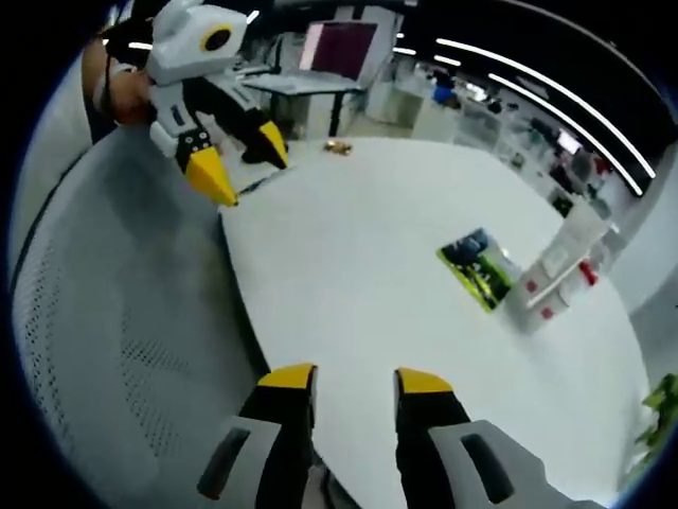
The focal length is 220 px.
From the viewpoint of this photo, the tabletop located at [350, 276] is 25 centimetres away.
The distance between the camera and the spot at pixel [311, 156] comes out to 42 centimetres.
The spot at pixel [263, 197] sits 31 centimetres from the camera.
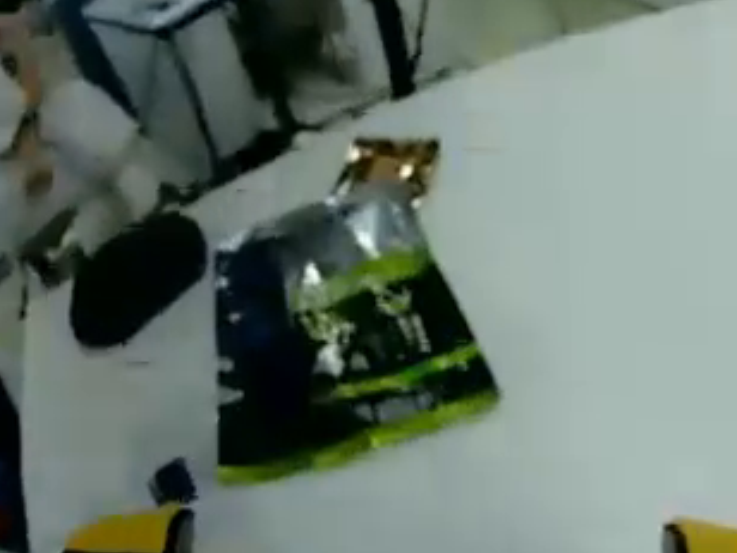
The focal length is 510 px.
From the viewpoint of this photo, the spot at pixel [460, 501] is 17 centimetres away.
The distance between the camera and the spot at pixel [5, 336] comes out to 151 centimetres.
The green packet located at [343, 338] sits 22 centimetres from the camera.
